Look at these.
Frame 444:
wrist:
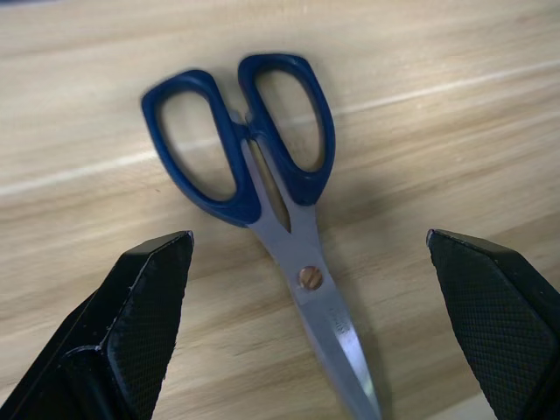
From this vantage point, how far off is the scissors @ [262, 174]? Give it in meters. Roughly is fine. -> 0.15 m.
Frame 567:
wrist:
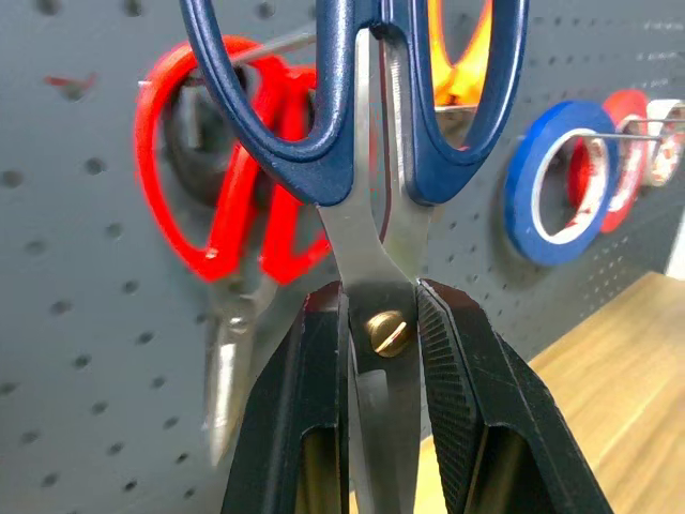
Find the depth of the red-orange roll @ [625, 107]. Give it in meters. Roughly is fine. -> 0.34 m.
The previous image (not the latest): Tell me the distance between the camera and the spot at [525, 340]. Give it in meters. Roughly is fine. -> 0.06 m.
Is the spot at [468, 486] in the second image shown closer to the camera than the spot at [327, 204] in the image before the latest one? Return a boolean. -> True
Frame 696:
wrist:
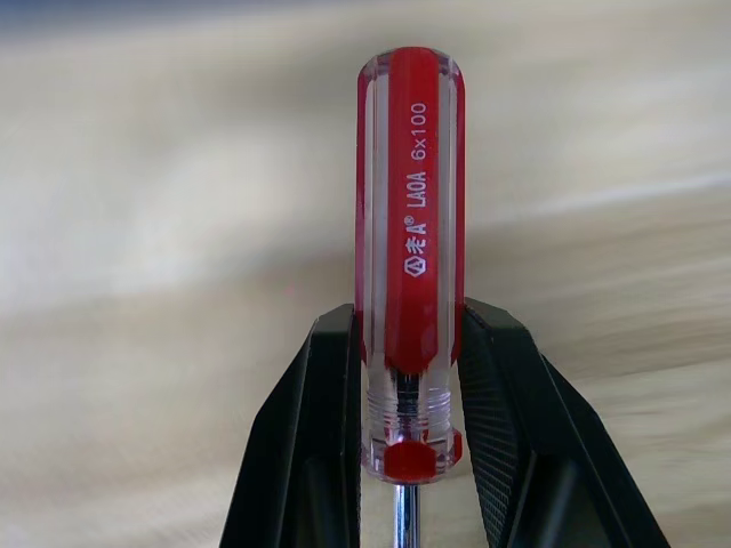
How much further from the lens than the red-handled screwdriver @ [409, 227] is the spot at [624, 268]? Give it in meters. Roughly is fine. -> 0.06 m.
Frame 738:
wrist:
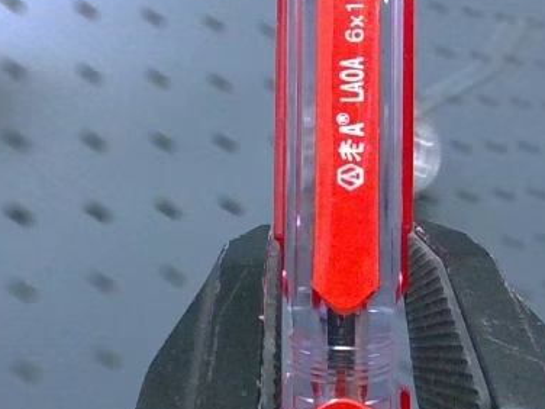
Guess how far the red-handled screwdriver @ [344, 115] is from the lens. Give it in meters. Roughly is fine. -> 0.09 m.
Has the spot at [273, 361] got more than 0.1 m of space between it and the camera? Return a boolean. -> False
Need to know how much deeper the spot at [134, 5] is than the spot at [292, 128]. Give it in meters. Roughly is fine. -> 0.13 m.
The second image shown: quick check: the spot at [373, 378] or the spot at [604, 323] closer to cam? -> The spot at [373, 378].
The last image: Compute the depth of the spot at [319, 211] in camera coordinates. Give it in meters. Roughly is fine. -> 0.09 m.
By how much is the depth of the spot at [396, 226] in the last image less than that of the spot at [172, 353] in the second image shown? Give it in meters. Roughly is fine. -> 0.10 m.
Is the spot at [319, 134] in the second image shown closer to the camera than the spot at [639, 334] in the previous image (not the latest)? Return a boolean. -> True
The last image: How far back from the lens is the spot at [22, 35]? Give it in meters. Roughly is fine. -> 0.20 m.
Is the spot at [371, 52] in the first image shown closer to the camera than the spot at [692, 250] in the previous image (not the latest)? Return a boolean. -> False
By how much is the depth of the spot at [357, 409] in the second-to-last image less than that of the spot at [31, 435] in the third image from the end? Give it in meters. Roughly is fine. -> 0.10 m.
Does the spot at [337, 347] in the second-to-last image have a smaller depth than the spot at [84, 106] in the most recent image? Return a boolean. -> True
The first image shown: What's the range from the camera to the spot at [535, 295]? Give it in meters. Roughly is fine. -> 0.07 m.
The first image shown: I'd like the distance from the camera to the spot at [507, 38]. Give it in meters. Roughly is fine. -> 0.19 m.
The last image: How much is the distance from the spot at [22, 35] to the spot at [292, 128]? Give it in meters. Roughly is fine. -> 0.15 m.
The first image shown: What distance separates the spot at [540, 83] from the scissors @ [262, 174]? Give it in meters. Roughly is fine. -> 0.17 m.
